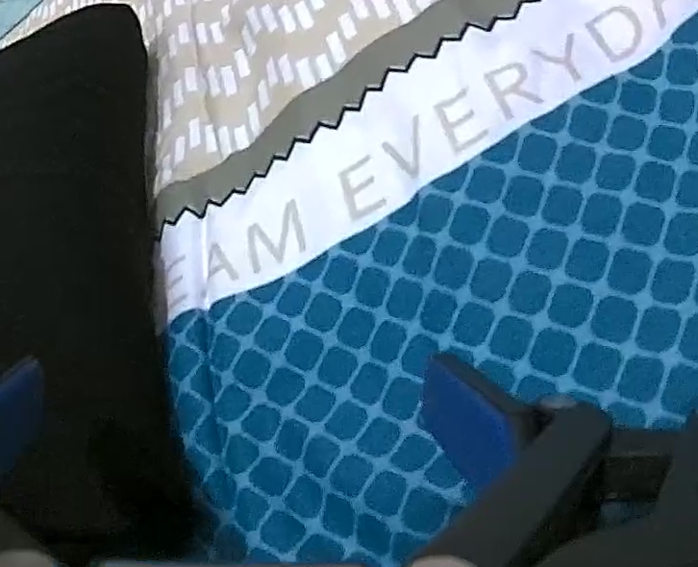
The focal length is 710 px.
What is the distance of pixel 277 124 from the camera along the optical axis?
248 millimetres

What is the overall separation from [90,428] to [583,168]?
15.0 cm

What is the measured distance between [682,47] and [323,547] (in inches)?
6.37

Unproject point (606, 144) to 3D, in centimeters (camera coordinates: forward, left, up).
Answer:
(18.0, -6.9, 3.5)

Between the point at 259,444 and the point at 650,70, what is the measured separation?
149 mm

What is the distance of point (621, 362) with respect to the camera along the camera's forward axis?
0.156 meters

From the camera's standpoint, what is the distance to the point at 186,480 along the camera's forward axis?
19.5 cm

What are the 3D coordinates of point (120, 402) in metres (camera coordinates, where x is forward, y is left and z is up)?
(0.195, 0.063, -0.035)

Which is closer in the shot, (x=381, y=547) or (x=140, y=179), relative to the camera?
(x=381, y=547)

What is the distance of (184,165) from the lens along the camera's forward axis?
26.7cm

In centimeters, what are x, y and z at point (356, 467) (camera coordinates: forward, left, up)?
(18.2, -0.3, -4.7)

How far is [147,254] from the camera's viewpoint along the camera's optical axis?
0.792 feet

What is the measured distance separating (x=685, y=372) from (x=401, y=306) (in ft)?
0.262

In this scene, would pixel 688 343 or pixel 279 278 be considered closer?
pixel 688 343

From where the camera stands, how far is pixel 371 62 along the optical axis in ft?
0.760

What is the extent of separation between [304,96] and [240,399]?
0.352ft

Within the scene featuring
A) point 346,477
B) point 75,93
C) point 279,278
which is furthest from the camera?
point 75,93

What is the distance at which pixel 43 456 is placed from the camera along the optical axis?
0.184 metres

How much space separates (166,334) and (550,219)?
0.124 metres

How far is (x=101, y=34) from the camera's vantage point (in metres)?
0.289

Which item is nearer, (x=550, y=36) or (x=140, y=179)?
(x=550, y=36)

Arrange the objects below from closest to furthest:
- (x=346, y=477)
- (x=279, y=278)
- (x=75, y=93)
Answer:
(x=346, y=477) < (x=279, y=278) < (x=75, y=93)

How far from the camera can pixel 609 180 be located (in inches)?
6.92
